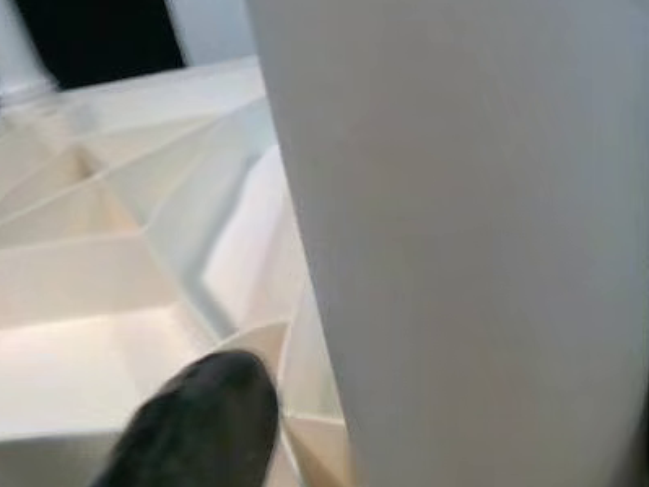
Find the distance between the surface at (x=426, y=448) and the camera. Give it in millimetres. 71 millimetres
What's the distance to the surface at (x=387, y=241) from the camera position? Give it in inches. 2.5 inches
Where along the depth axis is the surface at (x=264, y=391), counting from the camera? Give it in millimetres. 91 millimetres
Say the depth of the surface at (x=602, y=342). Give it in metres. 0.064 metres
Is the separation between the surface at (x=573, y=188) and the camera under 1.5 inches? No
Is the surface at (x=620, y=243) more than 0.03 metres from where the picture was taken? Yes
